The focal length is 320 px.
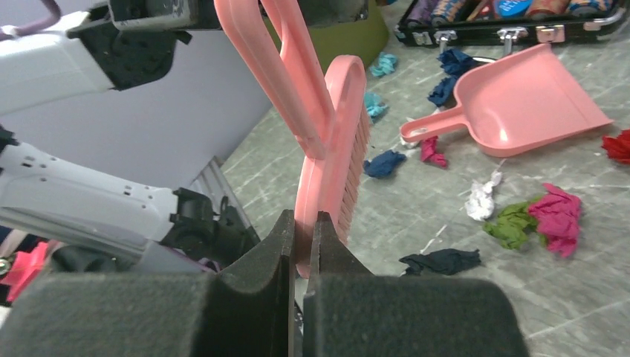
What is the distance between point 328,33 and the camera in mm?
532

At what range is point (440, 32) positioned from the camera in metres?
0.483

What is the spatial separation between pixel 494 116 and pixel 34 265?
1473 millimetres

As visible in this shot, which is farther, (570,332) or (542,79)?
(542,79)

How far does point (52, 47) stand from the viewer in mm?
261

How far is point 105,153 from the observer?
0.665 metres

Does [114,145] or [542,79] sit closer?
[542,79]

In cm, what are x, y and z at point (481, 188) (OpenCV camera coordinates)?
(17.8, 1.3, 35.8)

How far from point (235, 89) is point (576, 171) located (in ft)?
2.099

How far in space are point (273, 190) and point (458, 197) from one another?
0.330 metres

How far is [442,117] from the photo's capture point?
1.356 ft

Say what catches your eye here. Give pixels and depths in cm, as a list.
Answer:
- pink brush [333,145]: 13.6 cm
- dustpan [535,104]: 38.2 cm

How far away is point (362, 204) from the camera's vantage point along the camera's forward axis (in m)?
0.463

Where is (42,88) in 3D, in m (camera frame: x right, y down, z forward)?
(-0.247, -0.079, 0.283)

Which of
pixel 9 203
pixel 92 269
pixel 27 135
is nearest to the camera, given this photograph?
pixel 9 203

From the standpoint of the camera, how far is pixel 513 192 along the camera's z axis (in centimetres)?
35.1

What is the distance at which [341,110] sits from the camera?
0.462 feet

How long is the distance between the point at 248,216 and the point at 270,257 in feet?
1.750
